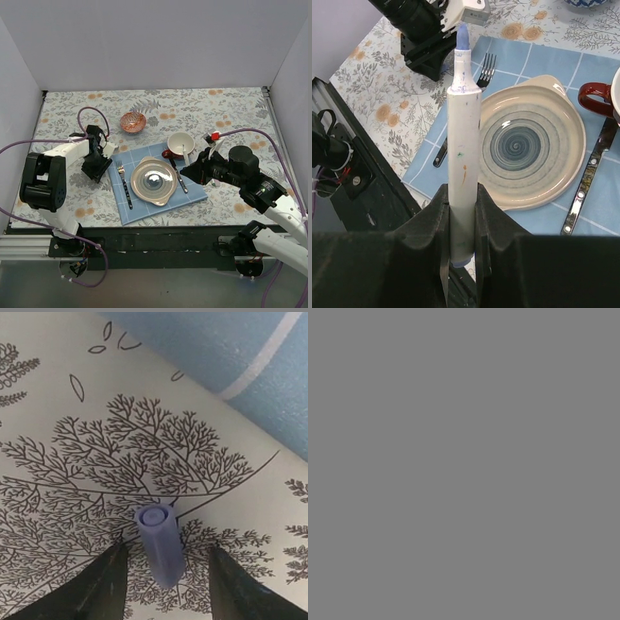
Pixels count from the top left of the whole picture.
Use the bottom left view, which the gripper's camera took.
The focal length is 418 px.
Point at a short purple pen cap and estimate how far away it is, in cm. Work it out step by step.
Location: (158, 546)
Edges: (144, 551), (181, 540)
Span in the image = sqrt((181 - 144)^2 + (551 - 540)^2) = 39 px
Actual span: about 1.2 cm
Depth = focal length * actual span / span in the image = 418 * 1.2 / 39 = 12.9 cm
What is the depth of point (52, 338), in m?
0.094
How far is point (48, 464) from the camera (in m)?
0.120
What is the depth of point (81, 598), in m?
0.093
